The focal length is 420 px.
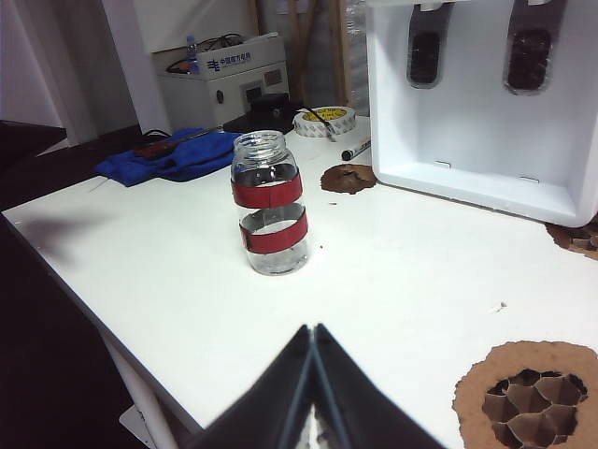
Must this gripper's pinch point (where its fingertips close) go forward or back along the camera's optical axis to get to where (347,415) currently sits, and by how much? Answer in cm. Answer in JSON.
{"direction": "back", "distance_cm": 3.1}

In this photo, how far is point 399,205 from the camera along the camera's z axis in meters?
0.501

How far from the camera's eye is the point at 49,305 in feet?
5.692

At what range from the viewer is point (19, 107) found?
3.223 meters

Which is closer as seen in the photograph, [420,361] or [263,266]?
[420,361]

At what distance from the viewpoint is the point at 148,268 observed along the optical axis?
447 millimetres

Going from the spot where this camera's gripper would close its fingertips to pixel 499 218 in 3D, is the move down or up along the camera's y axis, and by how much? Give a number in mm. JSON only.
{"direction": "up", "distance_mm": 43}

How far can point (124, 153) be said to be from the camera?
739mm

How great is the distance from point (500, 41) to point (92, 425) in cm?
132.8

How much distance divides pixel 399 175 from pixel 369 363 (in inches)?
11.42

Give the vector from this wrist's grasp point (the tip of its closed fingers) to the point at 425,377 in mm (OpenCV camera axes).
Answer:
(90, 65, 189)

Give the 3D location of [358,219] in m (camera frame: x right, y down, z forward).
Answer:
(0.062, -0.005, 0.484)

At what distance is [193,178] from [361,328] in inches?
16.55

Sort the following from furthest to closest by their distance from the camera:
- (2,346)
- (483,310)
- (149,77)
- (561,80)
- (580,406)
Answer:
1. (149,77)
2. (2,346)
3. (561,80)
4. (483,310)
5. (580,406)

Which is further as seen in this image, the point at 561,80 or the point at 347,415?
the point at 561,80

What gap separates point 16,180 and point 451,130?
11.027ft

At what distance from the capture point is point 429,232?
0.441 m

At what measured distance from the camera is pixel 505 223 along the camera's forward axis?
0.438 m

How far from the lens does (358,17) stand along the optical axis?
2.093m

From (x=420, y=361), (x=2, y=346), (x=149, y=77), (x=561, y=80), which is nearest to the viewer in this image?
(x=420, y=361)

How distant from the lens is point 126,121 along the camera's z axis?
148.73 inches

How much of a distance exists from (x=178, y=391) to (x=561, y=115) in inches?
16.29

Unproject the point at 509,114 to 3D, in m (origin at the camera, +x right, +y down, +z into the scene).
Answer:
(0.214, -0.114, 0.445)

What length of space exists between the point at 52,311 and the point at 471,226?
1.750m

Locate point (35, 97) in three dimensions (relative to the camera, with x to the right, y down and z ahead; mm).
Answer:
(-2072, -970, 3282)

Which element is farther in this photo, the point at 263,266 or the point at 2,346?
the point at 2,346

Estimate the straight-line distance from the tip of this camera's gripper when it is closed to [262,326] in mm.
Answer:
256
